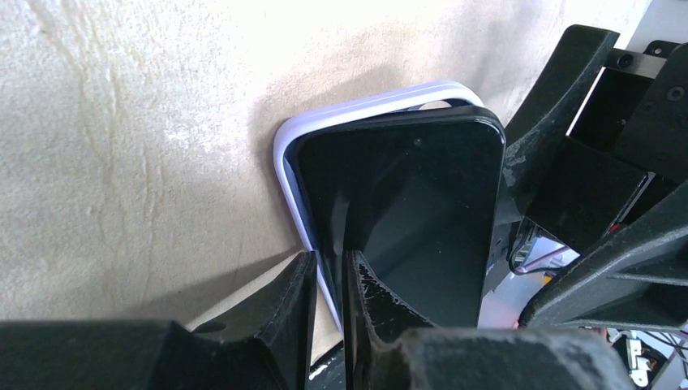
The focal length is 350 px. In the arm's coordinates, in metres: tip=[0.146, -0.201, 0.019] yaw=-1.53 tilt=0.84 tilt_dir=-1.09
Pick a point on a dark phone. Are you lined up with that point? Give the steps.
Dark phone: pixel (397, 171)
Going straight down, the gripper lands at: (331, 257)
Gap right in the image: about 0.012 m
Gap up in the image: about 0.044 m
Image right, in the arm's axes = (cos(yaw), sin(yaw)) = (cos(-1.53), sin(-1.53)) = (0.041, -0.999)
Image up, in the arm's axes = (-sin(yaw), cos(yaw)) = (0.999, 0.041)
Move = gap right * image right + gap up * image up = 0.012 * (0.041, -0.999) + 0.044 * (0.999, 0.041) = (0.044, -0.010) m
Goal = tip + move = (0.146, -0.201) + (0.044, -0.010) = (0.190, -0.211) m
Length of the move = sqrt(0.044^2 + (-0.010)^2) = 0.045 m
Lined up (within 0.02 m)? 0.045 >= 0.02, so no
